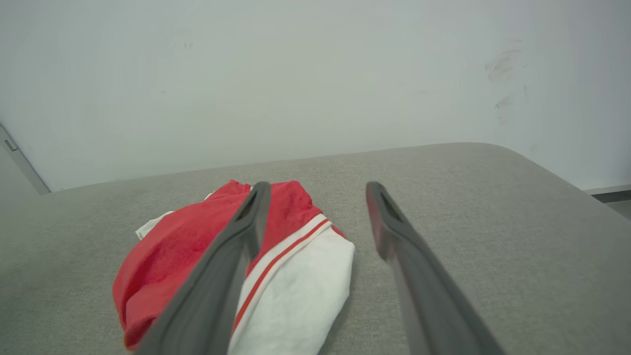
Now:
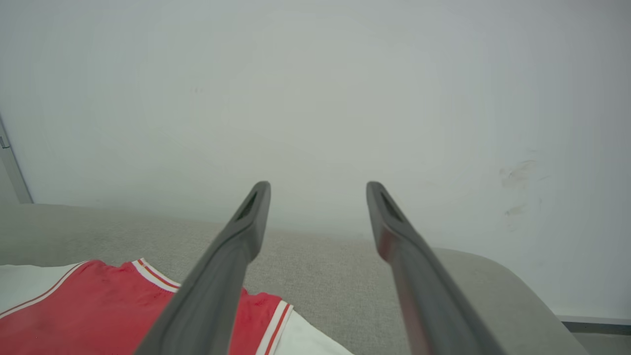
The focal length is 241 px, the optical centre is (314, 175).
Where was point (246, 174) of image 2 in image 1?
[251, 120]
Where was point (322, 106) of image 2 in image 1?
[309, 36]
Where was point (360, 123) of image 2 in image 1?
[349, 45]
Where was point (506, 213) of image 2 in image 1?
[496, 106]
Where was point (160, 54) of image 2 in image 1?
[142, 18]
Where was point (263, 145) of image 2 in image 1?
[262, 88]
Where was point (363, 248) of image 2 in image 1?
[373, 153]
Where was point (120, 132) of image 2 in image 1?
[122, 107]
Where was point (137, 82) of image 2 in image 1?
[126, 52]
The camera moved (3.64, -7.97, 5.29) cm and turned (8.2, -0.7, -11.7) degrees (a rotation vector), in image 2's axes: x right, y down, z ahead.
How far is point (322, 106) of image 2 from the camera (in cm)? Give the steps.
Match in image 1: (309, 36)
Lens distortion: small
With the camera's turn undone = (309, 36) rotated by (-8.2, 0.7, 11.7) degrees = (335, 80)
Disparity in y = 80 - 106 = -26 px
Pixels from centre = 80 - 175 = -95 px
Depth = (focal length * move down - pixels from centre * move ahead) / disparity = (241 * (-7.97) - (-95) * 5.29) / (-26) = (-1920.77 - (-502.55)) / (-26) = -1418.22 / (-26) = 54.5 cm
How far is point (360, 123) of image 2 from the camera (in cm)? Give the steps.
Match in image 1: (349, 45)
Lens distortion: small
With the camera's turn undone = (349, 45) rotated by (-8.2, 0.7, 11.7) degrees = (371, 95)
Disparity in y = 95 - 123 = -28 px
Pixels from centre = 95 - 175 = -80 px
Depth = (focal length * move down - pixels from centre * move ahead) / disparity = (241 * (-7.97) - (-80) * 5.29) / (-28) = (-1920.77 - (-423.2)) / (-28) = -1497.57 / (-28) = 53.5 cm
